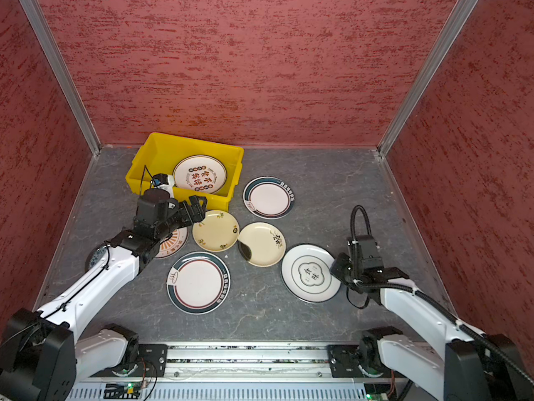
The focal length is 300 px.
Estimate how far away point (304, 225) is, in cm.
101.6
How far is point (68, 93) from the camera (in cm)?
105.7
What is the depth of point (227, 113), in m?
1.150
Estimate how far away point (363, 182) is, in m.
1.142
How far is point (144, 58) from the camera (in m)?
0.981
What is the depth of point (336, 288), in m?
0.871
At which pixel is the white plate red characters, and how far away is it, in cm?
(199, 173), 113.0 cm
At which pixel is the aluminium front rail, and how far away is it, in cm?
(187, 362), 76.3 cm
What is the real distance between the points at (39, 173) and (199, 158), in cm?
52.8
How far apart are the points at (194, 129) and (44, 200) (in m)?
0.581
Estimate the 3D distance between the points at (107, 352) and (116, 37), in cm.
84.8
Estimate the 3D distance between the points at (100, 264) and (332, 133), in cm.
101.4
